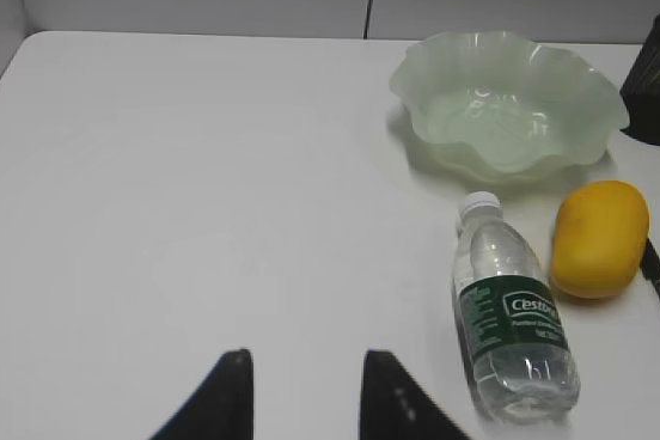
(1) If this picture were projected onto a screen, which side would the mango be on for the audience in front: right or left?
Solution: right
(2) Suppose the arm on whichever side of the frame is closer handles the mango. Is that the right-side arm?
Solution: yes
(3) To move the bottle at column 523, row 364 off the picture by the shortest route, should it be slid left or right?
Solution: right
